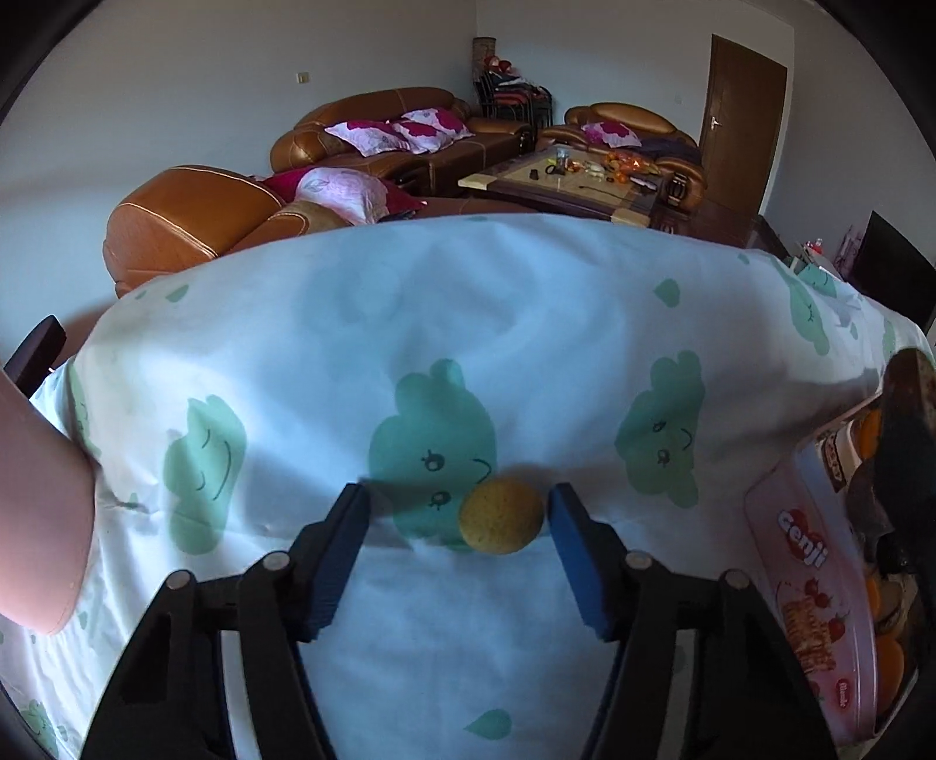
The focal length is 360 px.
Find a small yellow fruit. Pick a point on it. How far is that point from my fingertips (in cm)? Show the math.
Where the fingertips would meet: pixel (456, 493), depth: about 13.1 cm
Small yellow fruit: pixel (502, 515), depth: about 10.5 cm
Ahead = object depth - fingertip depth = 10.5 - 13.1 = -2.6 cm
Right of the fingertips: about 1.4 cm
Down from the fingertips: about 0.1 cm
Straight-line distance = sqrt(ahead^2 + right^2 + down^2) = sqrt((-2.6)^2 + 1.4^2 + 0.1^2) = 3.0 cm
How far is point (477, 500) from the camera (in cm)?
11.0
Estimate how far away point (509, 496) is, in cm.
10.8
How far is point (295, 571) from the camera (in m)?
0.07
